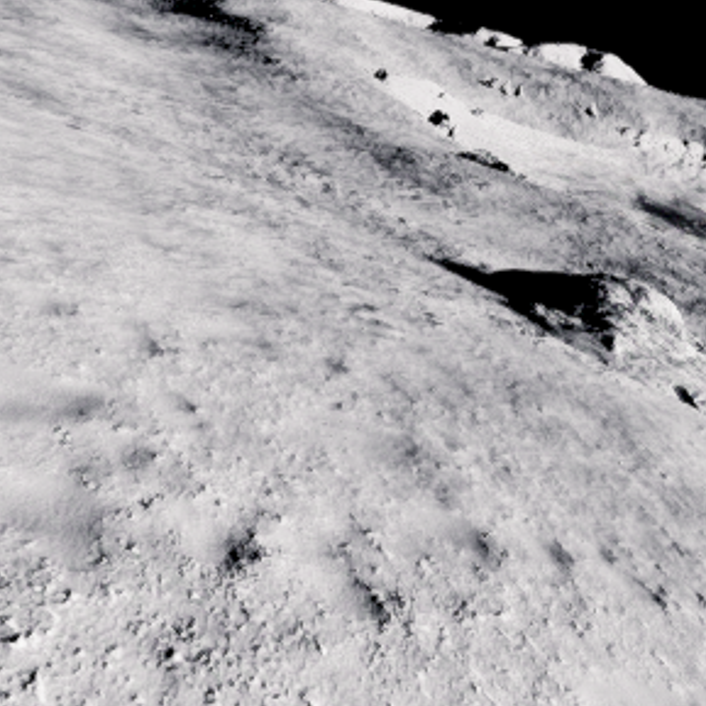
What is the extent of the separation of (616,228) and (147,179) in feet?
193

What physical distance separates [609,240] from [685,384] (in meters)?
41.6

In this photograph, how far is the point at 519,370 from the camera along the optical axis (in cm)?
1735

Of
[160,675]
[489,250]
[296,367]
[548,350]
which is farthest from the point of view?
[489,250]

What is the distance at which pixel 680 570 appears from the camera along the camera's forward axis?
983 cm

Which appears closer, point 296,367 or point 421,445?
point 421,445

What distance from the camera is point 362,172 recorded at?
60.6m

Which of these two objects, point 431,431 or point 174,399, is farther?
point 431,431

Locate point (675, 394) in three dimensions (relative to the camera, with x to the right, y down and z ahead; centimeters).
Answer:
(891, 142, 2464)

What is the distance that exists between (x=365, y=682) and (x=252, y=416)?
12.1 feet

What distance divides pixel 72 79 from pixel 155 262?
36886 millimetres

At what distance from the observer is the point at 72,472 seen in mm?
5350

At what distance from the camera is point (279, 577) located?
542 centimetres

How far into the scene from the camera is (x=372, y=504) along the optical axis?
7.38 m

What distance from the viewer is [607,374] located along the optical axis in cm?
2273

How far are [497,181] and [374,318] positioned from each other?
6635cm

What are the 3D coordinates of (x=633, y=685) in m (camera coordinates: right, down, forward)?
(2.23, 2.72, 6.53)

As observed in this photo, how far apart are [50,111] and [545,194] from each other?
61.5m

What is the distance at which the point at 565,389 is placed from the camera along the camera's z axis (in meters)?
17.6

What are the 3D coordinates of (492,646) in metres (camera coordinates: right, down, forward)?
(1.04, 2.25, 6.00)

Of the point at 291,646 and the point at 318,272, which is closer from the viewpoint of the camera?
the point at 291,646

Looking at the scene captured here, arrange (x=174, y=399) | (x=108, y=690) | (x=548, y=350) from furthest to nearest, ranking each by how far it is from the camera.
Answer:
(x=548, y=350) → (x=174, y=399) → (x=108, y=690)

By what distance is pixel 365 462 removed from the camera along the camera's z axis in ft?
27.1
